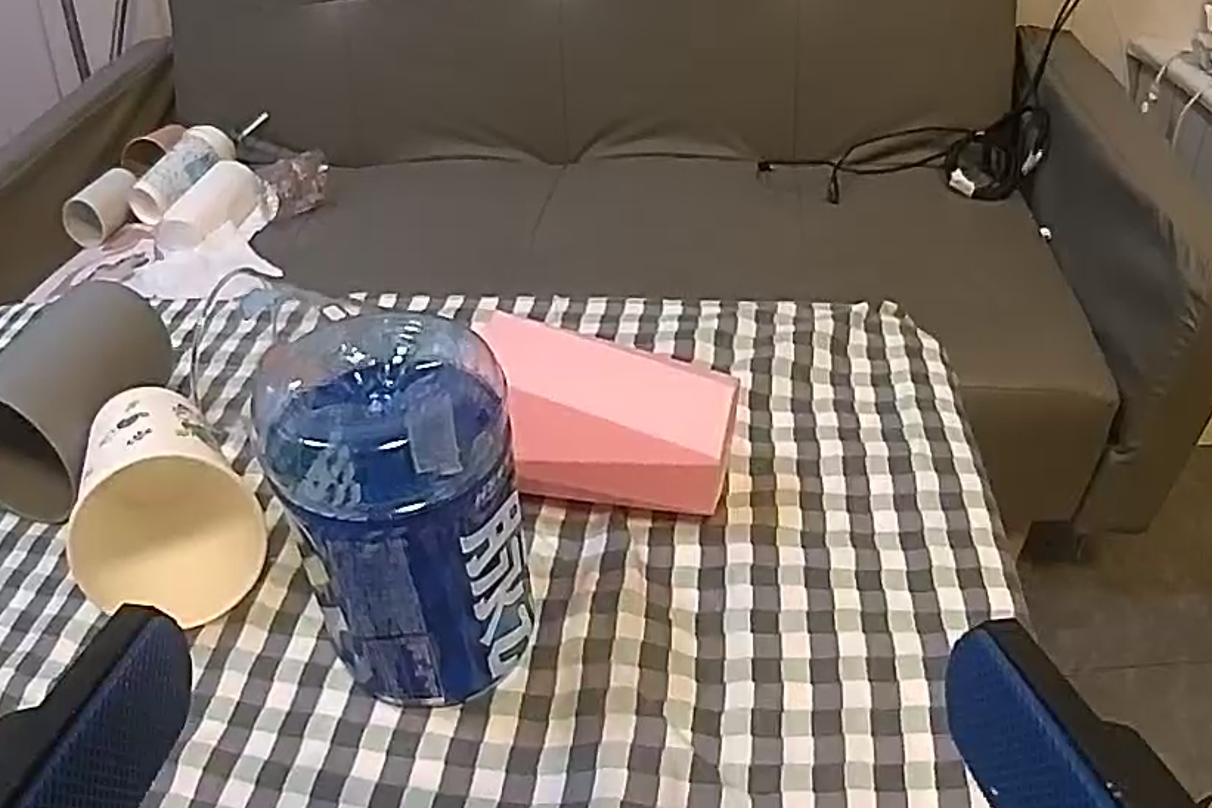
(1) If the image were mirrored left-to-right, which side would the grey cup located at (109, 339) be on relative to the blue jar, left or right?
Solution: Right
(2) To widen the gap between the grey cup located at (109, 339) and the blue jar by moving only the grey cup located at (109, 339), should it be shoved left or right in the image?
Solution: Left
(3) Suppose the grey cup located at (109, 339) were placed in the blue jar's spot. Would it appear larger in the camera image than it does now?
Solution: Yes
